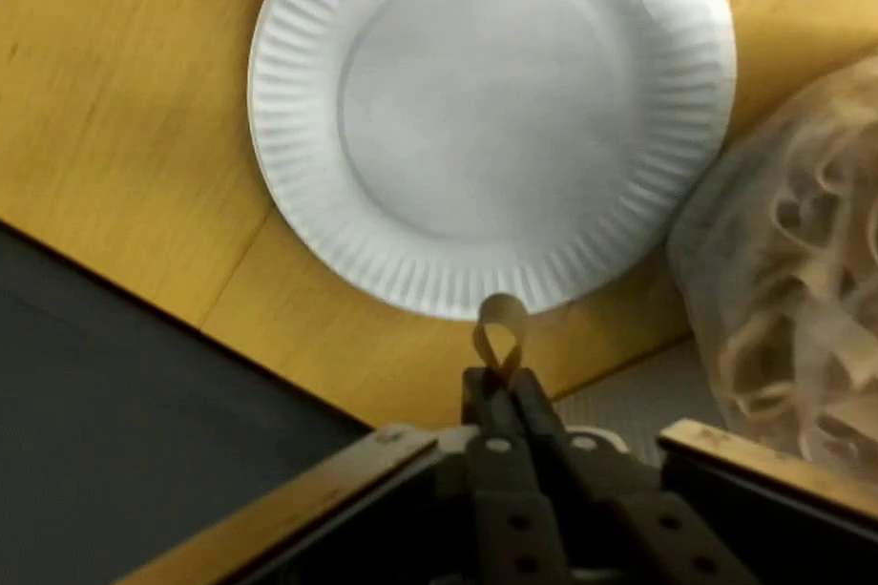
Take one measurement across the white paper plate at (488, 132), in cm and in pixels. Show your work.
Physical size ≈ 22.3 cm
Edge pixels: (258, 159), (710, 159)
Apparent size = 710 − 258 = 452 px
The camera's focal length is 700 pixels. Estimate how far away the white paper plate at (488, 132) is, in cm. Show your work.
Depth = focal length × physical size ÷ apparent size = 700 × 22.3 ÷ 452 = 34.5 cm
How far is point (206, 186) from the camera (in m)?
0.395
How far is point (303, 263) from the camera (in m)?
0.415
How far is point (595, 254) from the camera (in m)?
0.374
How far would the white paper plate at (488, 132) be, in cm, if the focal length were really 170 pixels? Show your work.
Depth = focal length × physical size ÷ apparent size = 170 × 22.3 ÷ 452 = 8.4 cm
